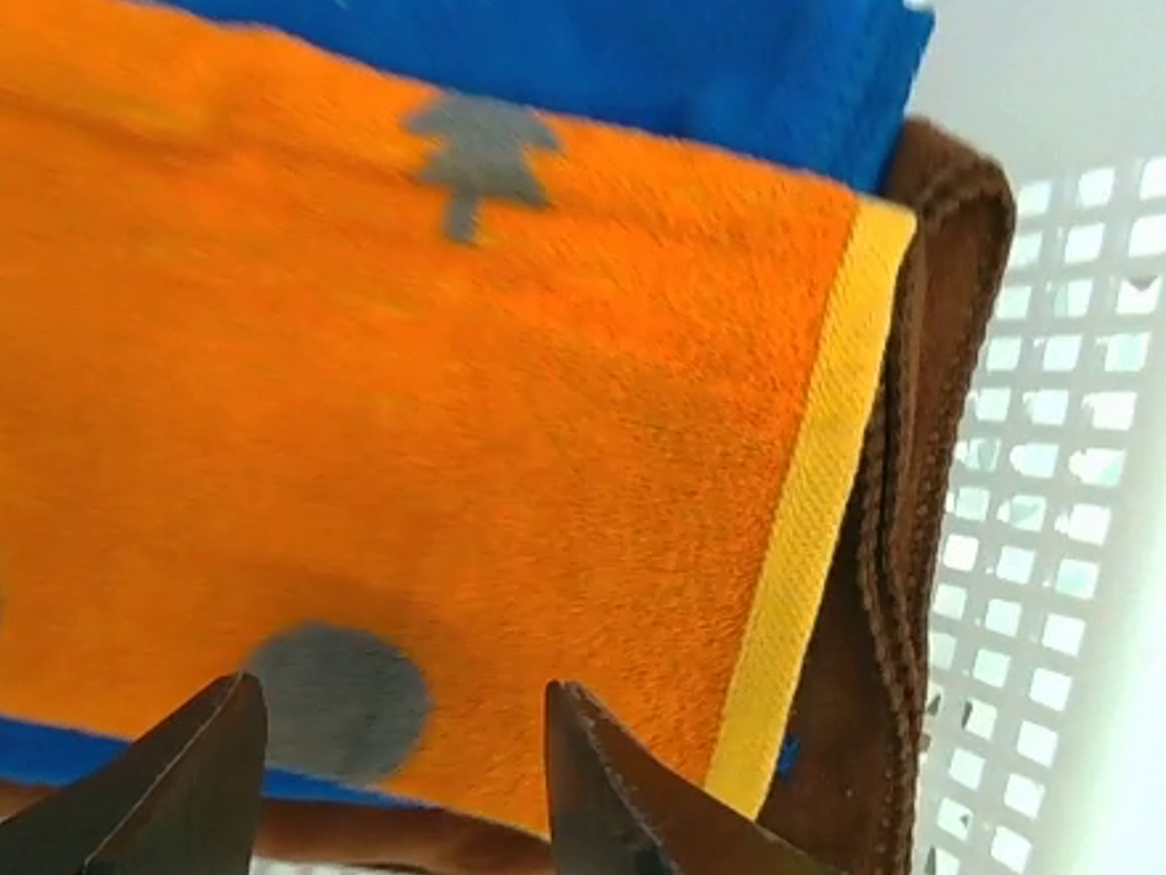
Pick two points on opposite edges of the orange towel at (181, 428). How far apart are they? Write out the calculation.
Physical size: about 12.5 cm
Edge pixels: (122, 734), (258, 29)
Apparent size = sqrt((258 - 122)^2 + (734 - 29)^2) = 718 px
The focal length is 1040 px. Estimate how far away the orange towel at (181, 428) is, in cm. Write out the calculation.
Depth = focal length * physical size / apparent size = 1040 * 12.5 / 718 = 18.1 cm
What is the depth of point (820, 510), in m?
0.173
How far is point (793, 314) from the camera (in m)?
0.168
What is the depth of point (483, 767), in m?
0.192
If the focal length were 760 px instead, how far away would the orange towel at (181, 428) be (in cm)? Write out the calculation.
Depth = focal length * physical size / apparent size = 760 * 12.5 / 718 = 13.2 cm
